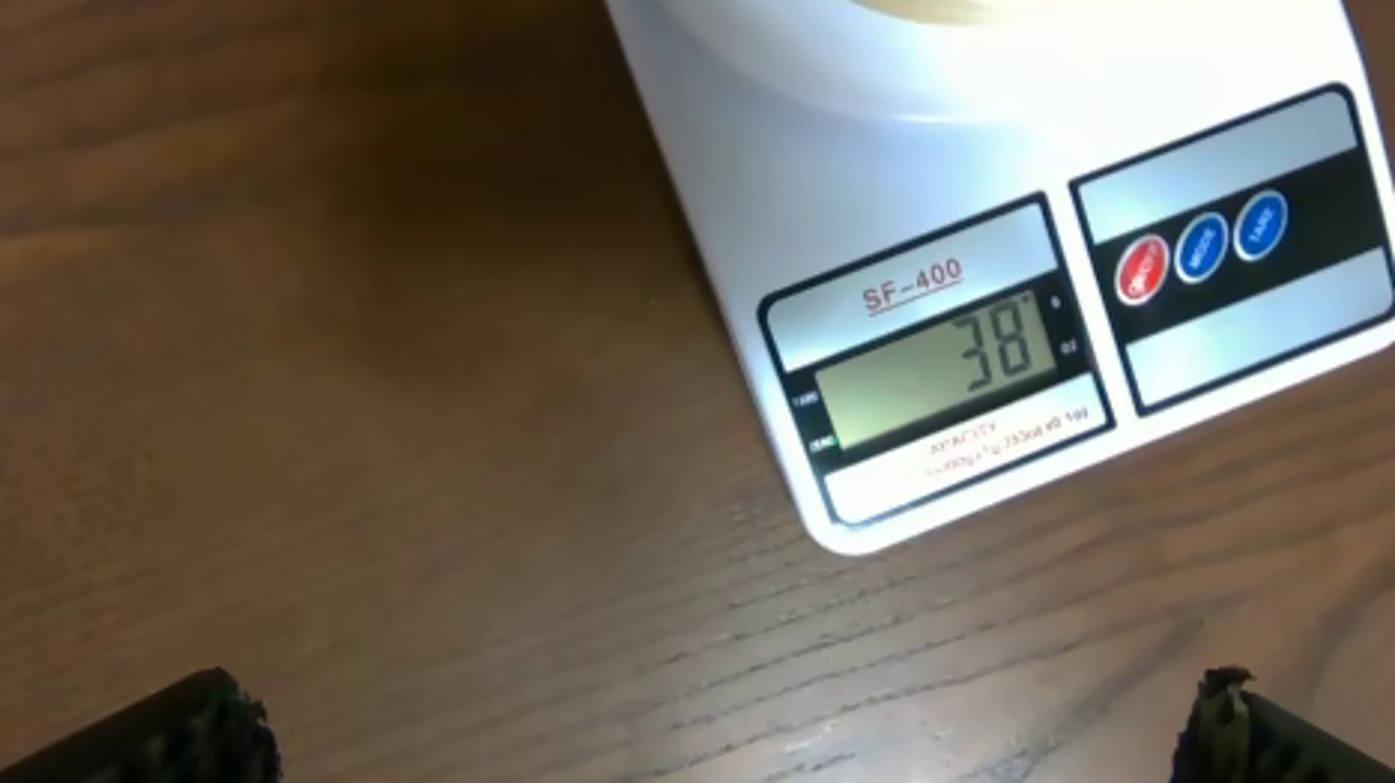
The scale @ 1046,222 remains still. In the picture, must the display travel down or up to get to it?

up

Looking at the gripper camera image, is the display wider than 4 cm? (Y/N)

N

